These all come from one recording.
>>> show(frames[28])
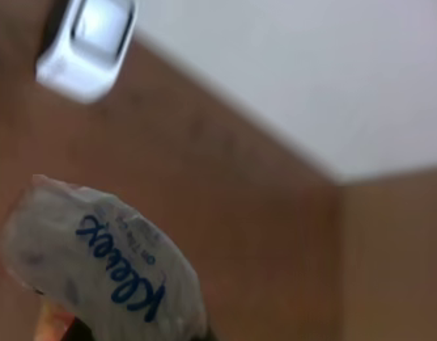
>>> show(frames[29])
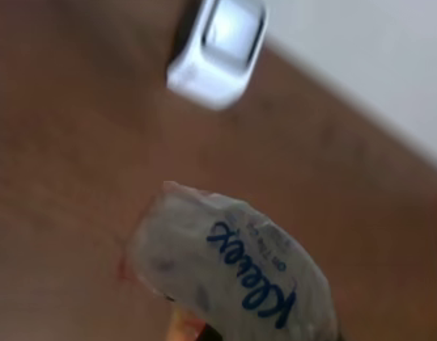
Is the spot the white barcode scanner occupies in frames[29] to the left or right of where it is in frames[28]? right
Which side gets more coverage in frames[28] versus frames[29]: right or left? right
